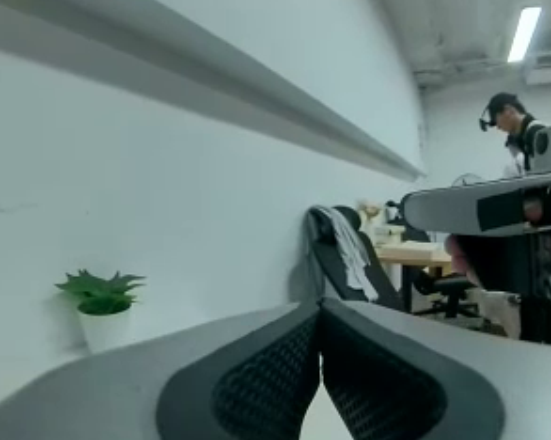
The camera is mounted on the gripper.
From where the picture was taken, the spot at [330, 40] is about 1163 mm away.
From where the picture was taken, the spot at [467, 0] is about 2068 mm away.
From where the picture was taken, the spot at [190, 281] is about 807 mm away.
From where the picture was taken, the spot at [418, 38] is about 2747 mm away.
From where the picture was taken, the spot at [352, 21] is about 1437 mm away.
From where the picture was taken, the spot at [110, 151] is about 598 mm away.
